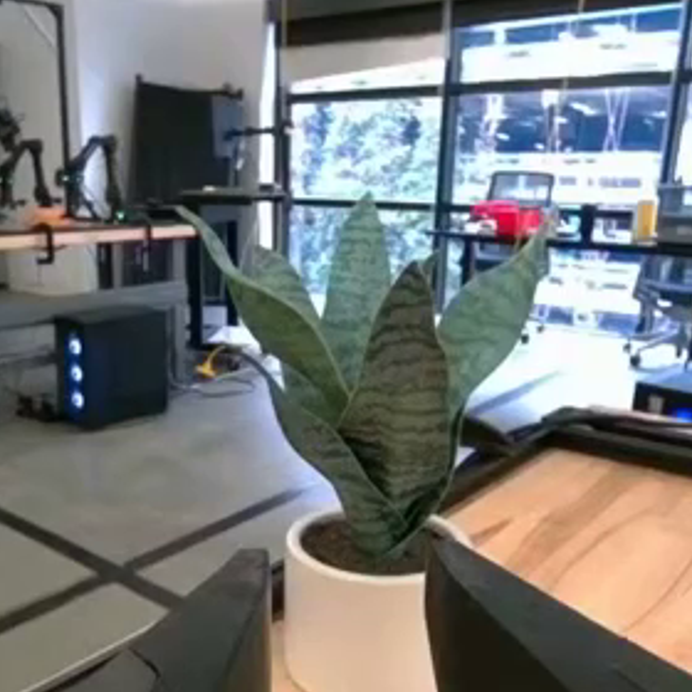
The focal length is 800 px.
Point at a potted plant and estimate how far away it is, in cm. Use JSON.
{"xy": [386, 367], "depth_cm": 32.1}
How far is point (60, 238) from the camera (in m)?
3.19
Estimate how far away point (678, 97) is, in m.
4.14
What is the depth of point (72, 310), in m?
3.50
